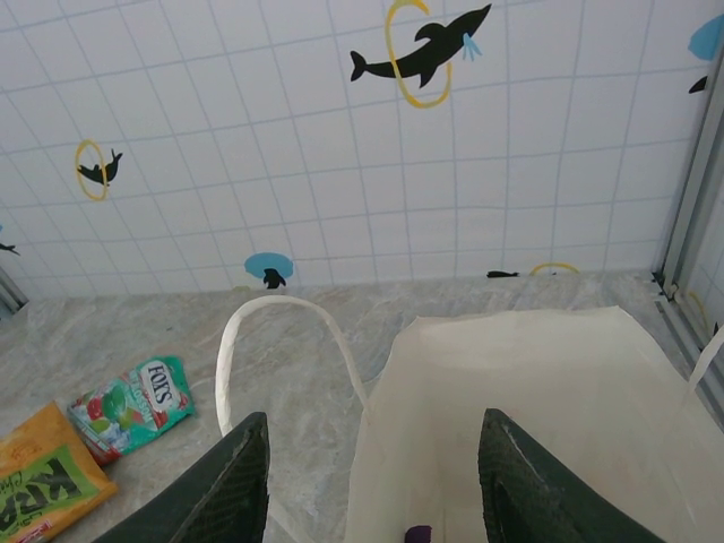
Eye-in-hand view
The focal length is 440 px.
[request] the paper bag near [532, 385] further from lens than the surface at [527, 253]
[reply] no
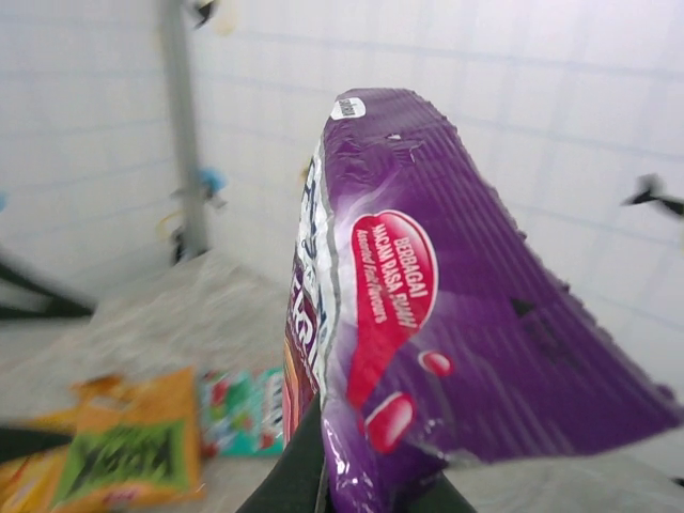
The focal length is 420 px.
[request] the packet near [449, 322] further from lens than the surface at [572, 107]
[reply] no
